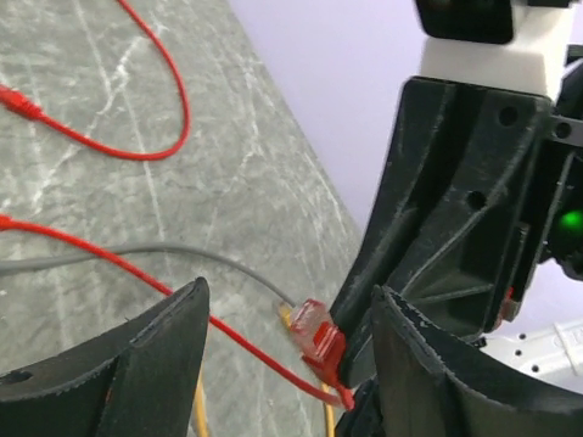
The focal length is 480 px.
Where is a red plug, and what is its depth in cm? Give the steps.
Position in the image: (315, 334)
Edge pixels: (310, 367), (345, 345)
Apparent size = sqrt((345 - 310)^2 + (367 - 345)^2) = 41 px
Real size ≈ 1.4 cm
Distance from the camera = focal length * real size / apparent size = 480 * 1.4 / 41 = 16.4 cm
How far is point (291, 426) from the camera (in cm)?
44.8
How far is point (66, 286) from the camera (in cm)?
32.7
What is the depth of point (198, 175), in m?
0.513
